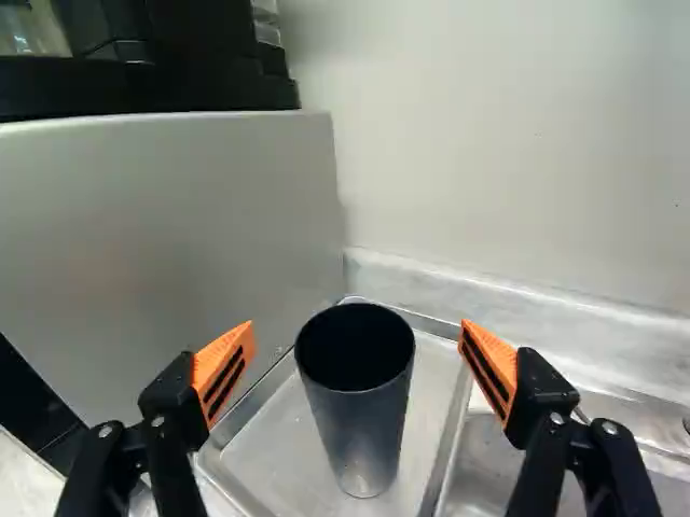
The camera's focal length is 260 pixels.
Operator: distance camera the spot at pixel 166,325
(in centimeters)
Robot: 21.2 centimeters
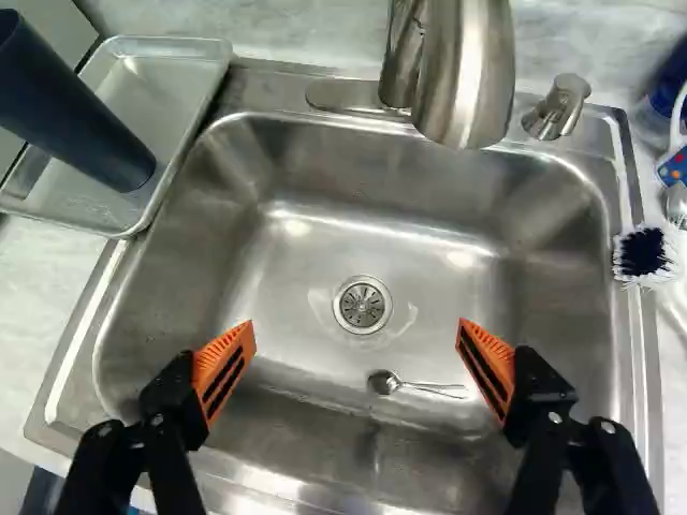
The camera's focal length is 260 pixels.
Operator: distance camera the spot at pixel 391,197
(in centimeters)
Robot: 46.5 centimeters
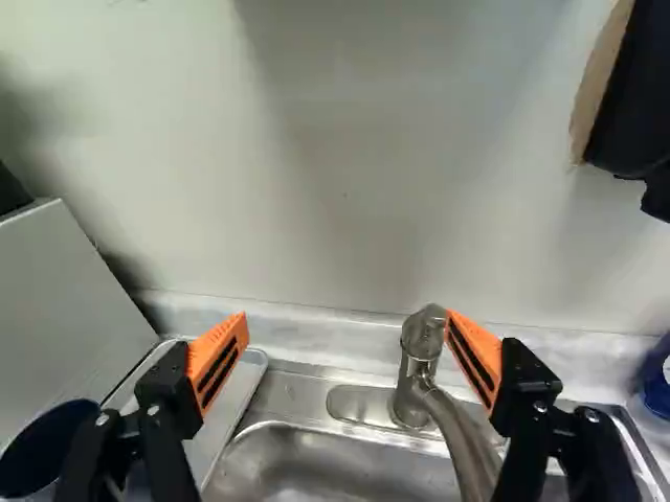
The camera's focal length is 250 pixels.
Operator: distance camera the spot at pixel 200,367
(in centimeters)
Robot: 12.3 centimeters
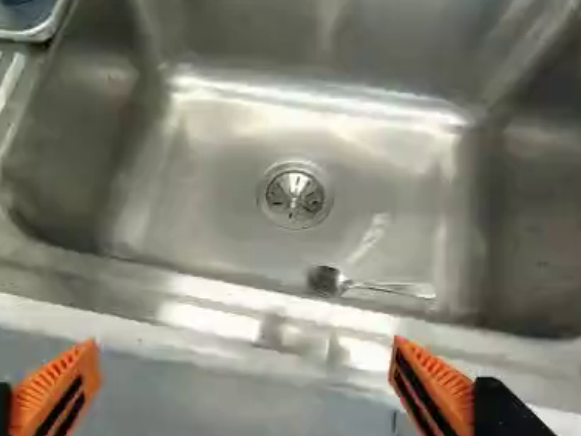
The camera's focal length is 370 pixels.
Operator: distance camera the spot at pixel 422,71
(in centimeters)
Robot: 57.8 centimeters
